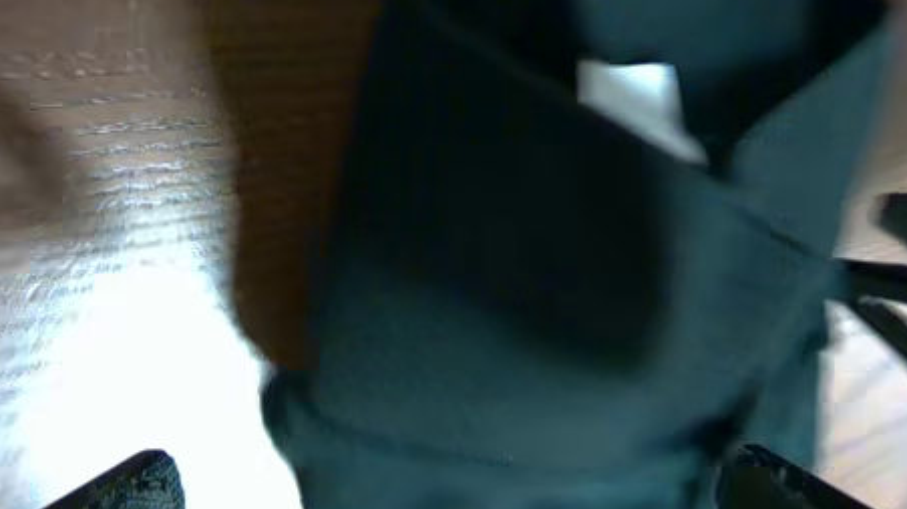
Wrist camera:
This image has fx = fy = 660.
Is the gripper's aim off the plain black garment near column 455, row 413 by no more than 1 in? yes
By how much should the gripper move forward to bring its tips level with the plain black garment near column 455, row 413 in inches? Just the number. 1.2
